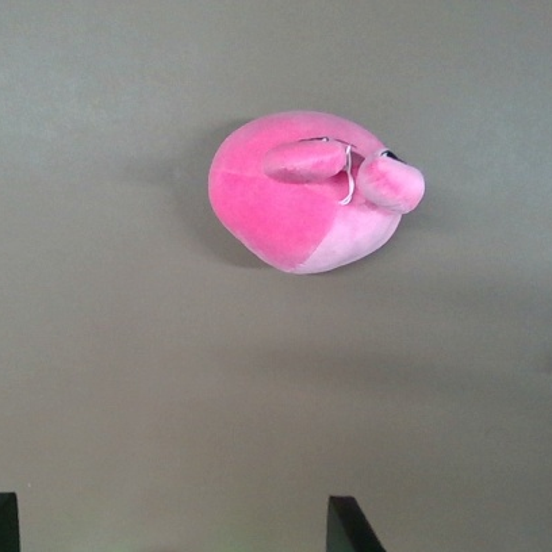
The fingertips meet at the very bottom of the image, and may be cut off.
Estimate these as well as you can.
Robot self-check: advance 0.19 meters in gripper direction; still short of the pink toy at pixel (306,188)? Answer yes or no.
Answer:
Yes.
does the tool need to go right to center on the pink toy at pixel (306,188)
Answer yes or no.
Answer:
Yes.
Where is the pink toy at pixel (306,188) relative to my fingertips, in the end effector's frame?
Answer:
0.089 meters right, 0.153 meters up, 0.270 meters forward.
